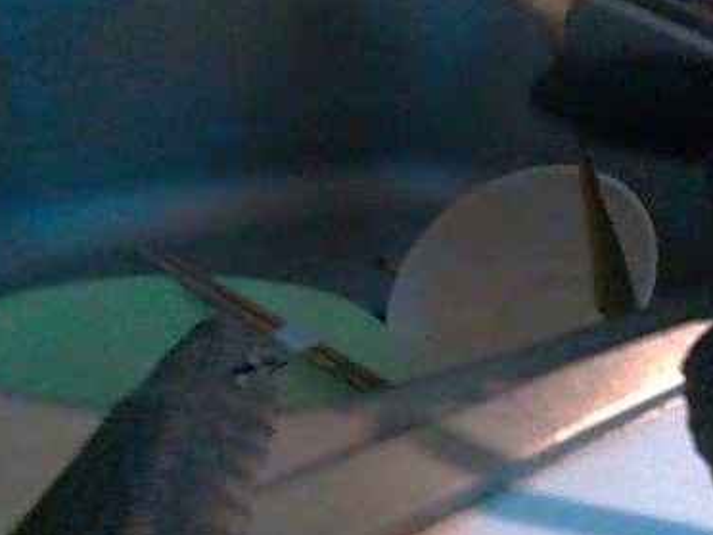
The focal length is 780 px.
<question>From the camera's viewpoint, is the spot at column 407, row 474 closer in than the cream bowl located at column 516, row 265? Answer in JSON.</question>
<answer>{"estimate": true}</answer>
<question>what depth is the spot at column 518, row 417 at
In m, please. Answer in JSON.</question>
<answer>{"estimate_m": 0.175}</answer>
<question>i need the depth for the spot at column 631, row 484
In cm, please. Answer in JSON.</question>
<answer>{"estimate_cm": 16.5}</answer>
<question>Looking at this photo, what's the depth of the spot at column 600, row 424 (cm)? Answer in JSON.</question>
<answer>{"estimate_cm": 17.8}</answer>
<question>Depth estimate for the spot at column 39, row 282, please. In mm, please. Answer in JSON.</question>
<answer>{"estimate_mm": 448}</answer>
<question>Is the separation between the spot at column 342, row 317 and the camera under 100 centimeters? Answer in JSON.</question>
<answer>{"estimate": true}</answer>
